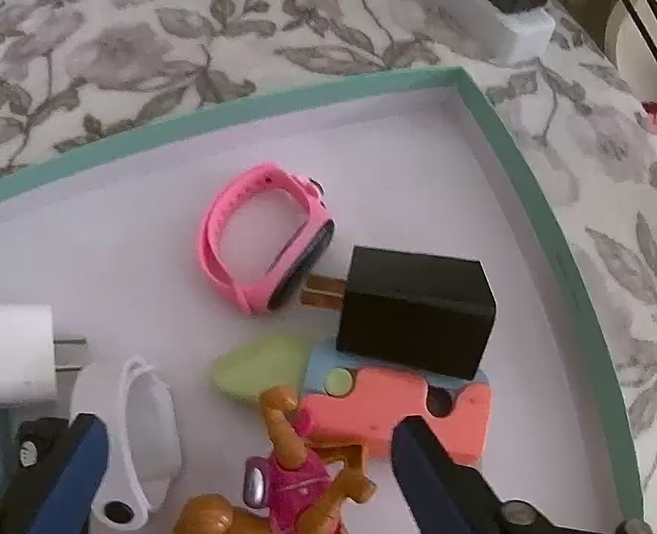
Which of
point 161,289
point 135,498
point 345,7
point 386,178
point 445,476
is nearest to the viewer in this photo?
point 445,476

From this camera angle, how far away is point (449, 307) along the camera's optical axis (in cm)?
14.2

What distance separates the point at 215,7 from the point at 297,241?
19.8 cm

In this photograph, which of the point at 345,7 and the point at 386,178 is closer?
the point at 386,178

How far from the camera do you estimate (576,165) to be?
9.00 inches

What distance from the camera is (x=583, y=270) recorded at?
20.3cm

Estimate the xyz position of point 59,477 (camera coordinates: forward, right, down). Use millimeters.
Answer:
(70, -50, 41)

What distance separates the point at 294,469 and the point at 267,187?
0.123m

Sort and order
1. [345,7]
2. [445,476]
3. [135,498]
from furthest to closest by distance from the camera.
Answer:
[345,7] > [135,498] > [445,476]

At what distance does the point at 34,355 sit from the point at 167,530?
87 millimetres

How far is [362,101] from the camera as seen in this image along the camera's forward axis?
0.697 feet

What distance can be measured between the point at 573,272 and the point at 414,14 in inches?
7.85

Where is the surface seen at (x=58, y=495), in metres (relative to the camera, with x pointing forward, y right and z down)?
(0.067, -0.050, 0.044)

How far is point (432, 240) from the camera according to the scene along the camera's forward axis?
201 millimetres

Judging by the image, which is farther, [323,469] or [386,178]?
[386,178]

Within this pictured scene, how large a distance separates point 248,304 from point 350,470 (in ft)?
0.238

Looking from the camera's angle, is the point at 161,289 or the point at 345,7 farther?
the point at 345,7

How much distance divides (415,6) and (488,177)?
14.6 cm

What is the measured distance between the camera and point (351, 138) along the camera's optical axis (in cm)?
21.9

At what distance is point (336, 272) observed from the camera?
7.55 inches

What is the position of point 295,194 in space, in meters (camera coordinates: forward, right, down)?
(0.199, -0.014, -0.032)

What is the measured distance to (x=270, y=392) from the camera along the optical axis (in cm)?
14.1

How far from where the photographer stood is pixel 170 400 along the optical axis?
164 millimetres
